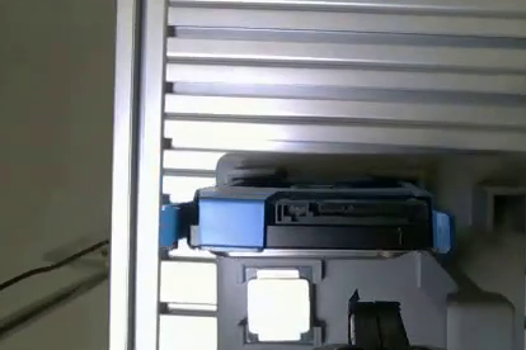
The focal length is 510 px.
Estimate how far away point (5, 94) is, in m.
1.188
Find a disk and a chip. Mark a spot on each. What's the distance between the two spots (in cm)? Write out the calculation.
Disk: at (310, 221), depth ~ 20.1 cm
Chip: at (276, 306), depth ~ 33.9 cm
Offset across the image ~ 7.7 cm
Depth offset = 33.9 - 20.1 = 13.8 cm
Distance = sqrt(offset across the image**2 + depth offset**2) = sqrt(7.7**2 + 13.8**2) = 15.8 cm
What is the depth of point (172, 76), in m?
0.356
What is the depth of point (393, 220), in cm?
20.2
